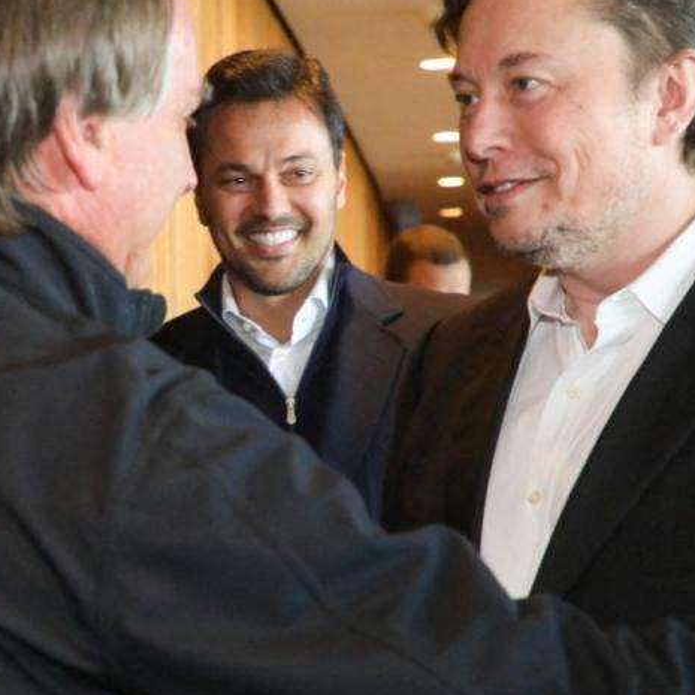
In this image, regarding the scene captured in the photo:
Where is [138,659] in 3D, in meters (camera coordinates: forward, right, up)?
(1.18, -0.16, -0.24)

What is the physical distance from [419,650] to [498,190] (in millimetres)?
944

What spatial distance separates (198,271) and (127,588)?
3980 millimetres

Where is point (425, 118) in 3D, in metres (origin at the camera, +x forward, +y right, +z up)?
(9.76, 0.49, 1.44)

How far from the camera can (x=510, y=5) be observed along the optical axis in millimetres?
2051

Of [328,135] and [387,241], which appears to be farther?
[387,241]

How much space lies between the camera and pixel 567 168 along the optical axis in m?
1.98

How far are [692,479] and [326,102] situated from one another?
6.36ft

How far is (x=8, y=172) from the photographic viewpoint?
4.43 ft

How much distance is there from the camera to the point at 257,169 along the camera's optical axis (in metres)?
3.26

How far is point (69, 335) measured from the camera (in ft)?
4.12

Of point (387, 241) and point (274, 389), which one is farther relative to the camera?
point (387, 241)

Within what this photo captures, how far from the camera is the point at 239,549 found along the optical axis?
1.17 meters

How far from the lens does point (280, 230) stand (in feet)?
10.5

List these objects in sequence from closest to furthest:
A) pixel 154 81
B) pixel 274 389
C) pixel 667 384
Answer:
pixel 154 81, pixel 667 384, pixel 274 389

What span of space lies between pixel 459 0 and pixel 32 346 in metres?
1.14

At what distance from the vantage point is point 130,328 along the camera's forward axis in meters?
1.40

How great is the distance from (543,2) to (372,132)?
8125mm

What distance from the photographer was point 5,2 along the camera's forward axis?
4.33 ft

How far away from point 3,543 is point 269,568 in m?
0.21

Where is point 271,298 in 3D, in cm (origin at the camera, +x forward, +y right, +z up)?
(320, -16, 10)

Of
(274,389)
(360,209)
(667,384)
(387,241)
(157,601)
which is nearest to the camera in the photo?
(157,601)

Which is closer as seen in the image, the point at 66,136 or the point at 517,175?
the point at 66,136
